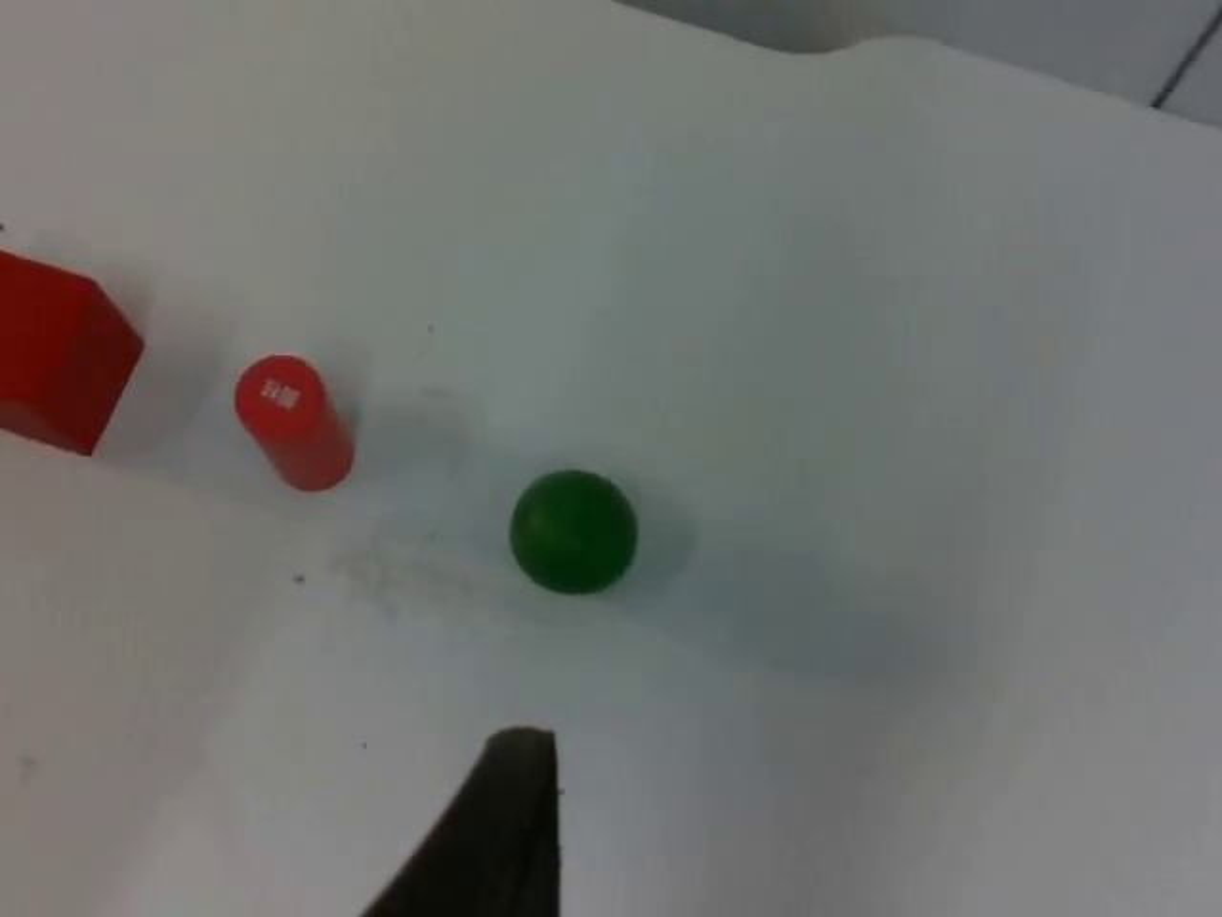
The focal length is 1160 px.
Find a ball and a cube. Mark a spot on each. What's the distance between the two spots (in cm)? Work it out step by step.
Ball: at (573, 533), depth ≈ 39.0 cm
Cube: at (58, 354), depth ≈ 38.7 cm
Difference in the image plane ≈ 18.0 cm
Depth difference = 39.0 − 38.7 = 0.3 cm
Distance = √(difference in the image plane² + depth difference²) = √(18.0² + 0.3²) = 18.0 cm
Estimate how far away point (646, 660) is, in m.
0.41
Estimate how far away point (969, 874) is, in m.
0.40
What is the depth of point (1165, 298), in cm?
47.4
